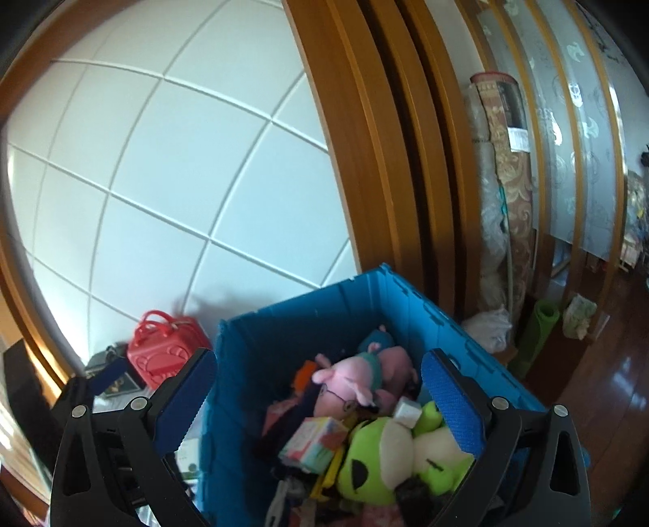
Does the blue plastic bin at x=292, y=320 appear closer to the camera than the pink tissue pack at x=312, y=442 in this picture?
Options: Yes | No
No
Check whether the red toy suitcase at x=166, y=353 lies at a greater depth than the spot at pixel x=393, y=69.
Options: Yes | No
Yes
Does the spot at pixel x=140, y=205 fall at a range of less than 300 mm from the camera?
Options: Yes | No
No
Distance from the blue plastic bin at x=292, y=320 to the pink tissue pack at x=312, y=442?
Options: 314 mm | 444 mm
314 mm
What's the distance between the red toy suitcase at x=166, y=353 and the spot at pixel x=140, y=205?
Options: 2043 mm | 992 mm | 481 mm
481 mm
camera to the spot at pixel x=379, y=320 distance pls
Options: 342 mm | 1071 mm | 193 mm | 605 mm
605 mm
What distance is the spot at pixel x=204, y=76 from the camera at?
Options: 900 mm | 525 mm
525 mm
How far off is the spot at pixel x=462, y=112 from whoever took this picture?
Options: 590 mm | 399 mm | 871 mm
590 mm
